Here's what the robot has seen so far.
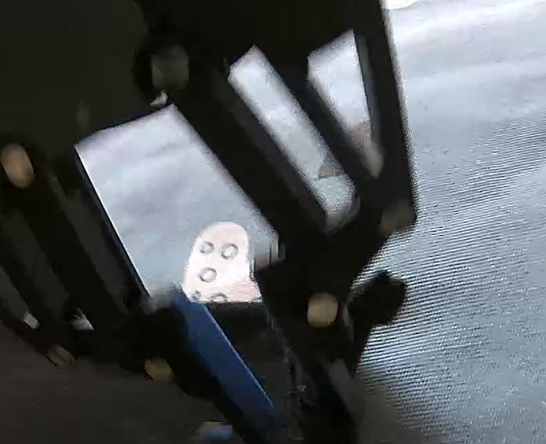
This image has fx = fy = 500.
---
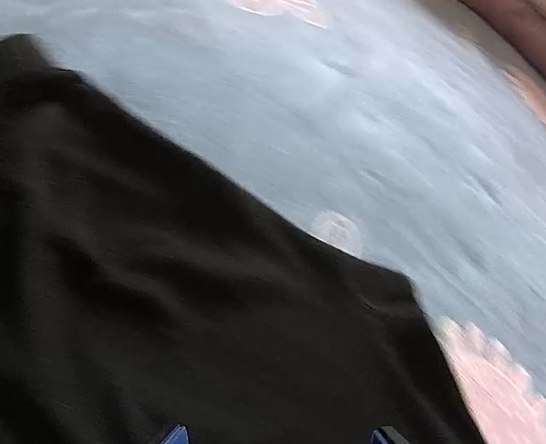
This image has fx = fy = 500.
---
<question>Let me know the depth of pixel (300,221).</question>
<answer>293 mm</answer>
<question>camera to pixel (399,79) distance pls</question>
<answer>471 mm</answer>
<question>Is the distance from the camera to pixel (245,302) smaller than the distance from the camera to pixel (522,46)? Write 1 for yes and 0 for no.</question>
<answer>1</answer>
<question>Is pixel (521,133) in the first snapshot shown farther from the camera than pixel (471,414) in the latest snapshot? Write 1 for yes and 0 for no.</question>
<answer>0</answer>
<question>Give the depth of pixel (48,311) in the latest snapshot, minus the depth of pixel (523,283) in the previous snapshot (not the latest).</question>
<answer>30 mm</answer>
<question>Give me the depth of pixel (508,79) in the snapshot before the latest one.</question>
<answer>233 mm</answer>
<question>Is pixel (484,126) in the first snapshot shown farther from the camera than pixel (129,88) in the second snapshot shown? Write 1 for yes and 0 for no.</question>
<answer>0</answer>
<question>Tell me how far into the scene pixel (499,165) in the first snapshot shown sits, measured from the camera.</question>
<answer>204 mm</answer>
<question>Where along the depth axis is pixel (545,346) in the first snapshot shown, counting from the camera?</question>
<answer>150 mm</answer>
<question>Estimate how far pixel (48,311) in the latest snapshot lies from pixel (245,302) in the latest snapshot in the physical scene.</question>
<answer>93 mm</answer>
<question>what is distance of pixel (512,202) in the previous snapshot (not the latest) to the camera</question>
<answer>191 mm</answer>
